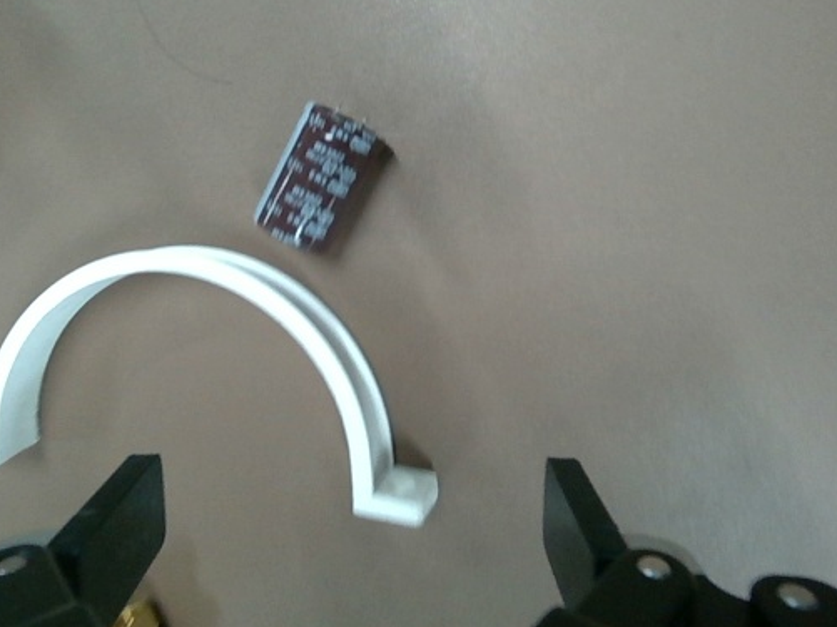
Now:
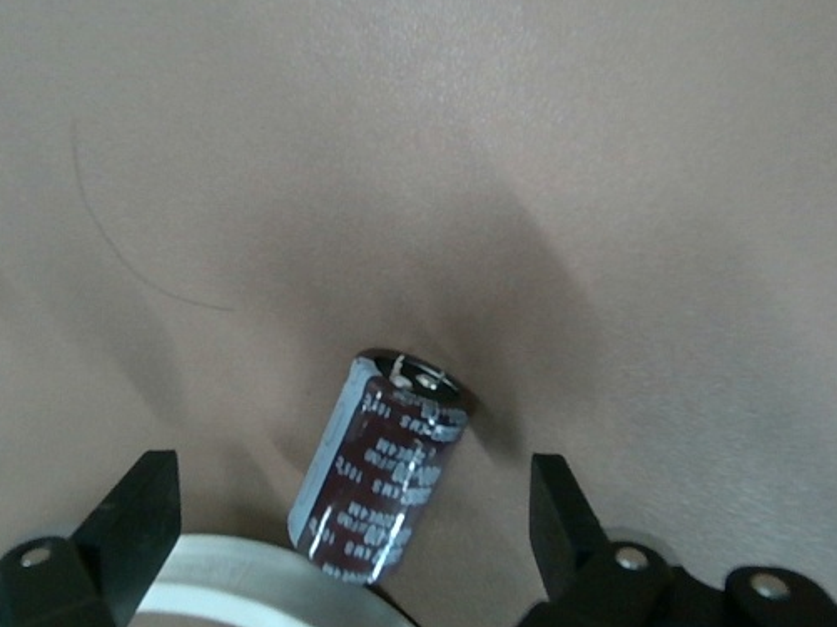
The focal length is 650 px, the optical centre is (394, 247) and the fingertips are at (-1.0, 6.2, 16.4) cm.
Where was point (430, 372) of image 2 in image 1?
[360, 120]
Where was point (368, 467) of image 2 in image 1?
[307, 162]
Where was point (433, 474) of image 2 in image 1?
[350, 174]
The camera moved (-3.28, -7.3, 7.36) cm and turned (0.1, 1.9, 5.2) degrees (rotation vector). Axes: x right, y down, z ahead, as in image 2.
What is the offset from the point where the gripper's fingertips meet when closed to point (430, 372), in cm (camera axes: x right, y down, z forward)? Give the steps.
In image 1: (360, 120)
Lens distortion: small
Without the rotation = (360, 120) rotated by (-0.1, -1.9, -5.2) degrees = (327, 125)
Disparity in y = 125 - 372 = -247 px
Pixels from centre = 125 - 247 = -122 px
Depth = (focal length * move down - pixels from centre * move ahead) / disparity = (650 * (-7.3) - (-122) * 7.36) / (-247) = (-4745 - (-897.92)) / (-247) = -3847.08 / (-247) = 15.6 cm
Right of the camera = (x - centre x) * depth / focal length = (430 - 394) * 15.6 / 650 = 0.9 cm
Down from the camera = (y - centre y) * depth / focal length = (372 - 247) * 15.6 / 650 = 3.0 cm
From the fingertips = (right, down, depth) - fingertips = (0.9, 3.0, 15.6) - (-1.0, 6.2, 16.4) = (1.9, -3.2, -0.8) cm
Would the fingertips close on that exact spot? no
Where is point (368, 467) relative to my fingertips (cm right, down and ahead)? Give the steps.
In image 1: (307, 162)
Lens distortion: small
Without the rotation = (307, 162) rotated by (-0.1, -1.9, -5.2) degrees = (278, 172)
Disparity in y = 172 - 467 = -295 px
Pixels from centre = 172 - 247 = -75 px
Depth = (focal length * move down - pixels from centre * move ahead) / disparity = (650 * (-7.3) - (-75) * 7.36) / (-295) = (-4745 - (-552)) / (-295) = -4193 / (-295) = 14.2 cm
Right of the camera = (x - centre x) * depth / focal length = (368 - 394) * 14.2 / 650 = -0.6 cm
Down from the camera = (y - centre y) * depth / focal length = (467 - 247) * 14.2 / 650 = 4.8 cm
From the fingertips = (right, down, depth) - fingertips = (-0.6, 4.8, 14.2) - (-1.0, 6.2, 16.4) = (0.4, -1.4, -2.2) cm
Would the fingertips close on that exact spot? maybe
